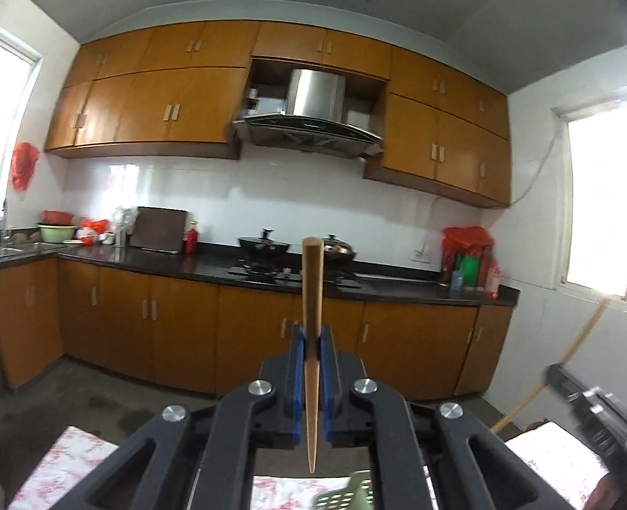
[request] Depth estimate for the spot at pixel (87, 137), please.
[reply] 1.30 metres
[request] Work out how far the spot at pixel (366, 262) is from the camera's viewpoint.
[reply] 1.98 metres
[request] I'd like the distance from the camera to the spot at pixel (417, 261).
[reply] 2.03 metres
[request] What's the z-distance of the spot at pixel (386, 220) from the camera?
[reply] 1.98 metres
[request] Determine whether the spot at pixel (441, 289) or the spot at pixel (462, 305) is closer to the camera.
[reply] The spot at pixel (462, 305)
